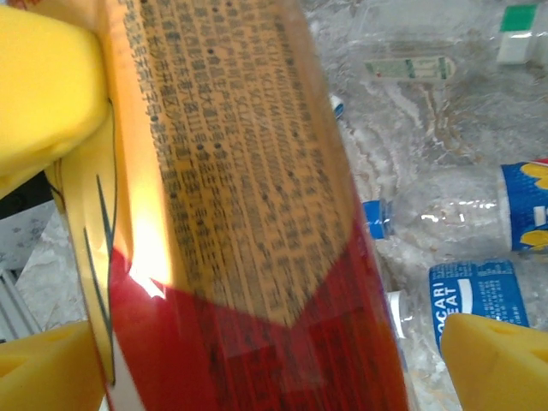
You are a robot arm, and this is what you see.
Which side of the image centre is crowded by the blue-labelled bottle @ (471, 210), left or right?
right
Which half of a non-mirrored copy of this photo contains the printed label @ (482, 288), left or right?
right
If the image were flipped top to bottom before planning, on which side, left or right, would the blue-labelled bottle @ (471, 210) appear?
right
